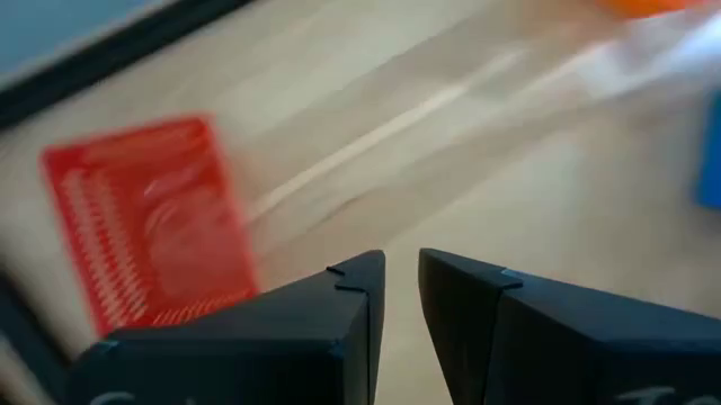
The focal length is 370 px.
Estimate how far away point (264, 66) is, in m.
0.314
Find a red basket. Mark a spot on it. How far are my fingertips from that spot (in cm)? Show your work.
Where the fingertips would meet: pixel (397, 272), depth: about 11.0 cm
Red basket: pixel (152, 225), depth: about 29.6 cm
Forward = object depth - fingertip depth = 29.6 - 11.0 = 18.6 cm
Right of the fingertips: about -18.2 cm
Down from the fingertips: about -0.5 cm
Total distance = sqrt(forward^2 + right^2 + down^2) = sqrt(18.6^2 + (-18.2)^2 + (-0.5)^2) = 26.0 cm
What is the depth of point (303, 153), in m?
0.322
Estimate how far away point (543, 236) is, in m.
0.369
